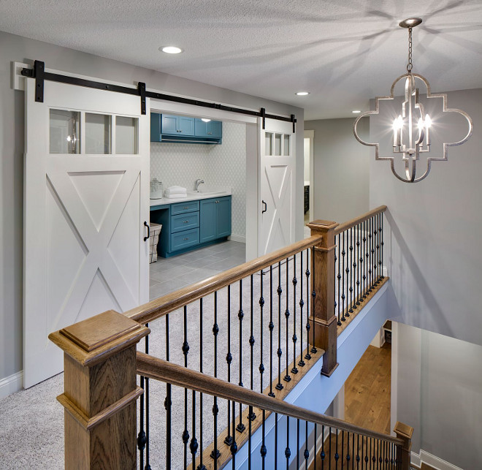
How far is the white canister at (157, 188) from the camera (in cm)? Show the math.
Endpoints: (155, 177), (155, 199)
Physical size ~ 34.1 cm
Apparent size = 199 - 177 = 22 px
Focal length ~ 380 px
Depth = focal length * physical size / apparent size = 380 * 34.1 / 22 = 589.0 cm
